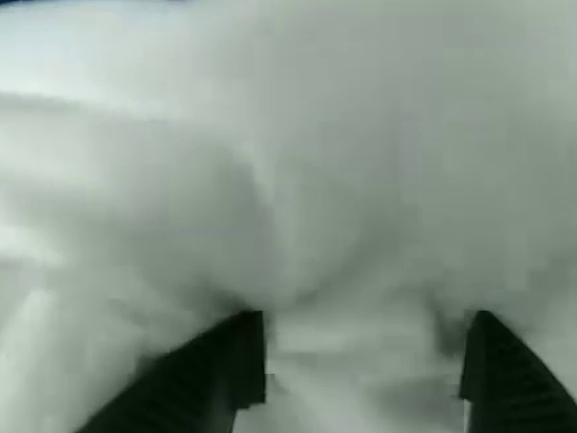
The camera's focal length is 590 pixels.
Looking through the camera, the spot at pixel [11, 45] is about 0.14m away.
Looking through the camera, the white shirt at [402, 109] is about 0.14m away.
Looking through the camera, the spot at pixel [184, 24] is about 0.14m away.
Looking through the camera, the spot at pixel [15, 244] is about 0.15m away.
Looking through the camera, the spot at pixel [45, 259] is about 0.15m away.
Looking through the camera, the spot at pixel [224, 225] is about 0.15m away.
